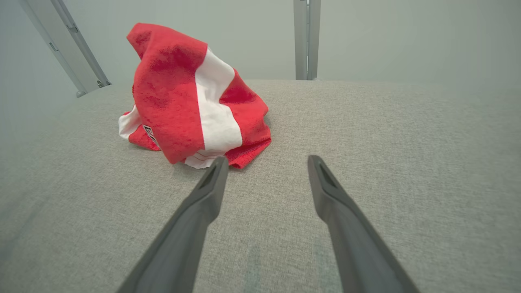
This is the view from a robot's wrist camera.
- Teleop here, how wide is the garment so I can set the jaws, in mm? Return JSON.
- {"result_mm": 137}
